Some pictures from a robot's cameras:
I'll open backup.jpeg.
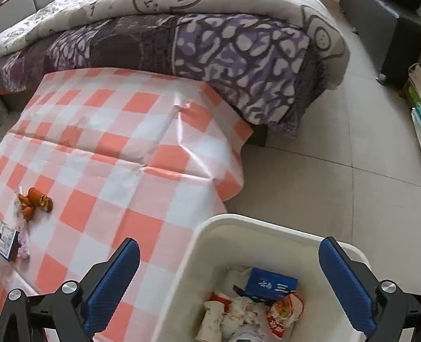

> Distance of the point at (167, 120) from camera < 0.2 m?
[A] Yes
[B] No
B
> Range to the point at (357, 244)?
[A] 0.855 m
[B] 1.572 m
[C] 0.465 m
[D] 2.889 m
C
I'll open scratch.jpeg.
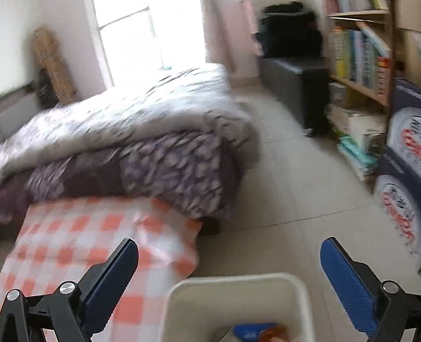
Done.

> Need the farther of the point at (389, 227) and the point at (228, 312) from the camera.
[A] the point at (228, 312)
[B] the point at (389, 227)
B
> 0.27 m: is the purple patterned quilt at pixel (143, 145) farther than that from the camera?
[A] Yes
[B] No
A
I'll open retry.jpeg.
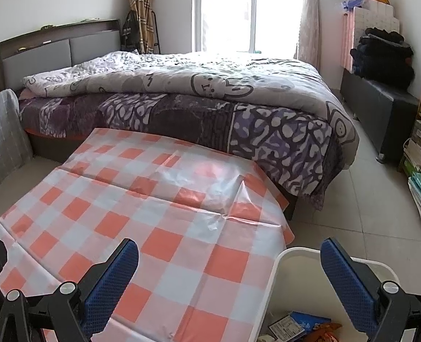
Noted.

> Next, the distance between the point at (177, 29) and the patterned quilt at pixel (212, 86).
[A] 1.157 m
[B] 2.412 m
B
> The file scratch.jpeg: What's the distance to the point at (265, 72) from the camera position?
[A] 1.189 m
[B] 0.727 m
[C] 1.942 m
C
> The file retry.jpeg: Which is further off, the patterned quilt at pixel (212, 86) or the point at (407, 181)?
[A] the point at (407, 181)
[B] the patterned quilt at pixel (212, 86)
A
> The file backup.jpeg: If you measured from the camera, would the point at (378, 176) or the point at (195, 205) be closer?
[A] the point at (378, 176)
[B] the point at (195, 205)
B
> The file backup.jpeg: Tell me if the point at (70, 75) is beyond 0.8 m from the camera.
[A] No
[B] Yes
A
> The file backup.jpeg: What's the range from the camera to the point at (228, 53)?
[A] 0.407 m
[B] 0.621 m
A
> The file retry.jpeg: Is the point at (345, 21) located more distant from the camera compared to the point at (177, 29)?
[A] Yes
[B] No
B
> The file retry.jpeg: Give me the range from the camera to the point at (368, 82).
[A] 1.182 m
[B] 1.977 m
A
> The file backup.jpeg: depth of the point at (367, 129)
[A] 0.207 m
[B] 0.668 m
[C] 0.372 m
B
